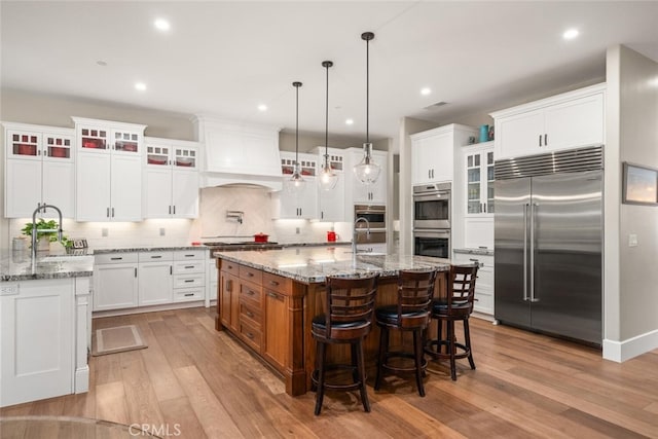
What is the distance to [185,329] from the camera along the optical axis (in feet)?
15.6

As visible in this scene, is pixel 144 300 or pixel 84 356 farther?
pixel 144 300

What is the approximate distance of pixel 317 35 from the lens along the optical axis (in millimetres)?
3586

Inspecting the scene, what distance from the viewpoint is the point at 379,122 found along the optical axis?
22.2ft

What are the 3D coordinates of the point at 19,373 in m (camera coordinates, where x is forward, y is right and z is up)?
(2.78, -2.19, -1.09)

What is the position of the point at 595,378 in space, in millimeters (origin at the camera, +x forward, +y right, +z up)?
(3307, 2243, -1340)

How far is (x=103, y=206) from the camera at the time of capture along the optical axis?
5.49 m

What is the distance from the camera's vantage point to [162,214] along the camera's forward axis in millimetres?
5934

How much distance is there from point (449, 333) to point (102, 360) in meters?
3.19

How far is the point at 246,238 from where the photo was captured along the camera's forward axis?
683cm

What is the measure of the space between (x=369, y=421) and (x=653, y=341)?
354cm

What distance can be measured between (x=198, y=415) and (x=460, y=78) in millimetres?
4368

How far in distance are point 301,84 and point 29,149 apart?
11.8 feet

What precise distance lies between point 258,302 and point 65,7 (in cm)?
290

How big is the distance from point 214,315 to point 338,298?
11.1ft

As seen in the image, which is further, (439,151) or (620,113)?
(439,151)

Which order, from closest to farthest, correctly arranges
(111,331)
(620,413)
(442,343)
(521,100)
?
1. (620,413)
2. (442,343)
3. (111,331)
4. (521,100)

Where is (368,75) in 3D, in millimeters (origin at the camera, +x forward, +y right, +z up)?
(4574, 460, 1674)

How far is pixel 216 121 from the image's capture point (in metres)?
6.28

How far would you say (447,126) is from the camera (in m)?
5.73

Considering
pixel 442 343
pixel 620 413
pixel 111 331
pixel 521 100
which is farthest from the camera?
pixel 521 100

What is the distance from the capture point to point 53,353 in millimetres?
2896

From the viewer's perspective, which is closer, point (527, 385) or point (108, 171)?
point (527, 385)
